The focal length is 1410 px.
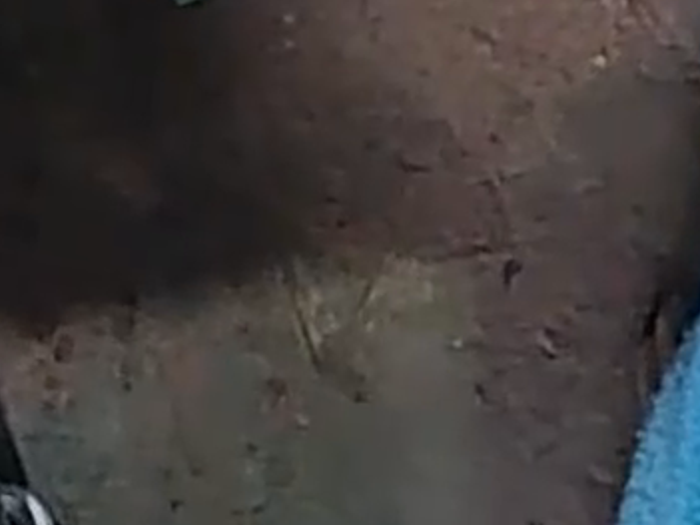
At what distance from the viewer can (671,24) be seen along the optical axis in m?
0.397

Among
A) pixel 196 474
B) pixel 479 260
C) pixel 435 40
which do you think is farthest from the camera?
pixel 435 40

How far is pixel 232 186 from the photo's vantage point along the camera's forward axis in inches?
14.31

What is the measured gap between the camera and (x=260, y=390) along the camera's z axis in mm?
333

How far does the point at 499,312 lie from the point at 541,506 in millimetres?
50

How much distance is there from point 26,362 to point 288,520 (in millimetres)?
72

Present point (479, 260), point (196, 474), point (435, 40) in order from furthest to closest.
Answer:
point (435, 40), point (479, 260), point (196, 474)

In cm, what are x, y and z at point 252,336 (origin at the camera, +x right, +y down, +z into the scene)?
(-2.4, 1.8, 34.1)

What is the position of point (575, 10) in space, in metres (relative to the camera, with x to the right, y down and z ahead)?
(0.063, -0.071, 0.399)

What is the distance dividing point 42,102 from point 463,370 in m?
0.132

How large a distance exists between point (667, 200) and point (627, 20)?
0.059 metres

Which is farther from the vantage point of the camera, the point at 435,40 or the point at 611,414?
the point at 435,40

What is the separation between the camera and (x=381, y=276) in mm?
351

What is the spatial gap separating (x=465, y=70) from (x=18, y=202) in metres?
0.125

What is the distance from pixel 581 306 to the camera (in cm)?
35.1

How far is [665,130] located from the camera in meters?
0.380

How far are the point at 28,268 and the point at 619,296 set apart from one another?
0.145m

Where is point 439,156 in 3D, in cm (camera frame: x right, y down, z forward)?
(2.3, -2.8, 37.0)

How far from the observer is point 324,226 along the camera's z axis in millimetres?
359

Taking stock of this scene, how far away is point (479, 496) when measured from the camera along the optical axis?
1.064 ft

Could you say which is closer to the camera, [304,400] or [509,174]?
[304,400]

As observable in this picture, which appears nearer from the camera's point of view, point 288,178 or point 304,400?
point 304,400

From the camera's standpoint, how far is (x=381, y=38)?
15.39 inches
